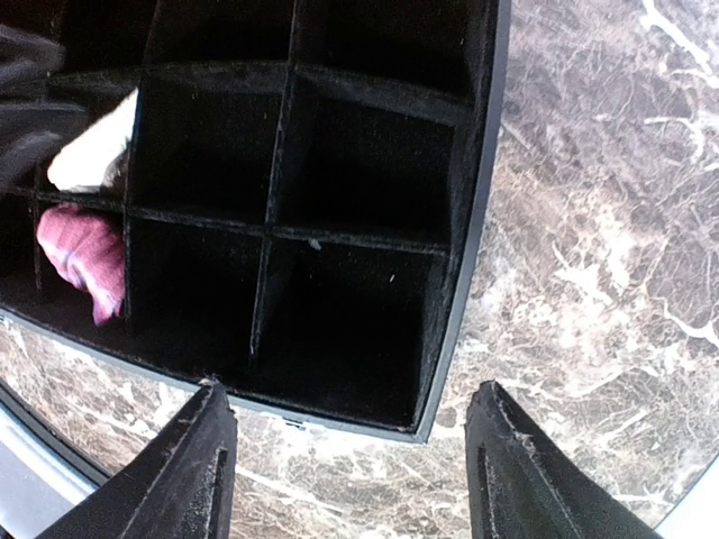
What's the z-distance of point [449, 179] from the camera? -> 19.8 cm
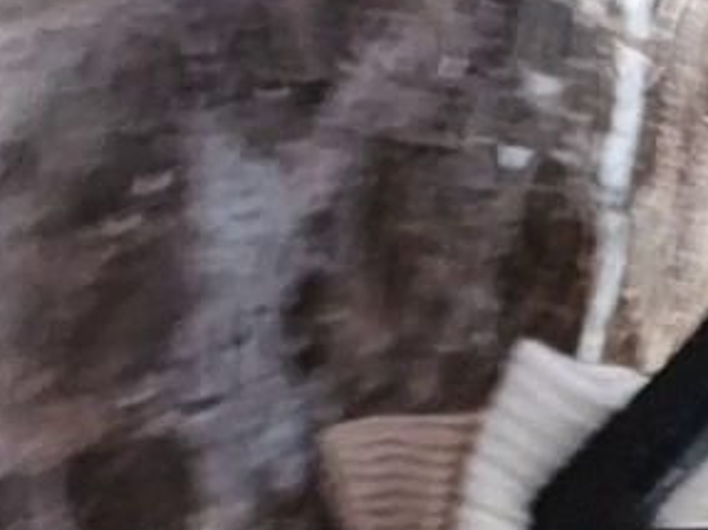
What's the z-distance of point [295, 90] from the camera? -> 9.1 cm
